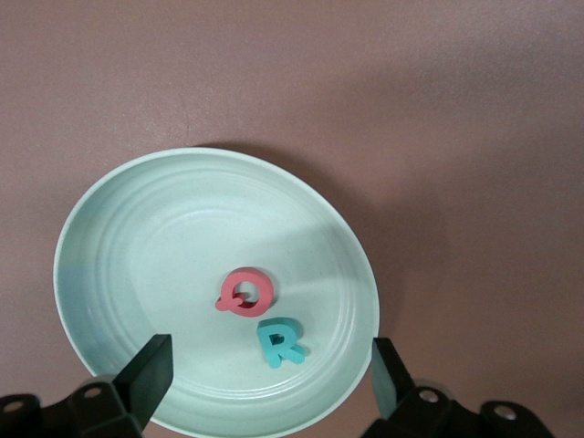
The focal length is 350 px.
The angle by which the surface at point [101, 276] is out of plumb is 67 deg.
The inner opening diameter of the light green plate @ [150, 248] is 19.0 cm.
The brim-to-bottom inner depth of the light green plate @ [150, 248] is 2.5 cm.
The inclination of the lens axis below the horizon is 72 deg.
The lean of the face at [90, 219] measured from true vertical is 29 deg.
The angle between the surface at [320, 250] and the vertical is 79 deg.
